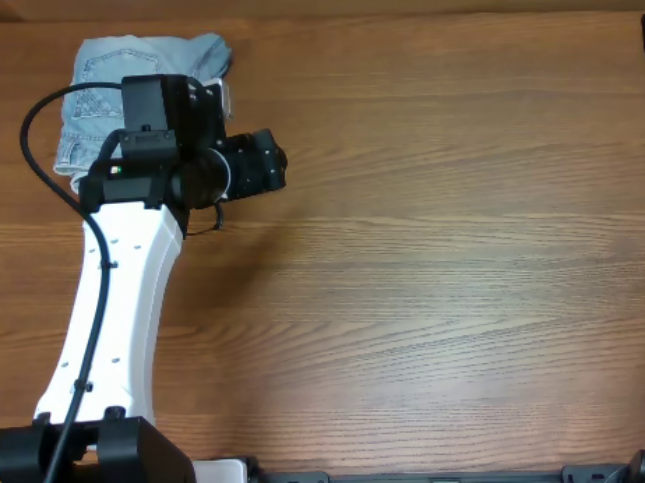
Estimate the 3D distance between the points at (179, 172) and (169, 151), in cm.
5.1
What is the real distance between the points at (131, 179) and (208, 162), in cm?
13.0
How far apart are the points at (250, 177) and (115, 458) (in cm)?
35.9
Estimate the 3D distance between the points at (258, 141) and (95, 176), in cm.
21.5
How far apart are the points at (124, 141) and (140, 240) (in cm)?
13.3
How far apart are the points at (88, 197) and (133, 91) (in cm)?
11.3
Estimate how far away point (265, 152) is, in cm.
70.2
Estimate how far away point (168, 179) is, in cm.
51.8
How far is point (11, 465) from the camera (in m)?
0.387
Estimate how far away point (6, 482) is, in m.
0.392
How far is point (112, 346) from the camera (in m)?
0.433
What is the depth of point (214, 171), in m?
0.646
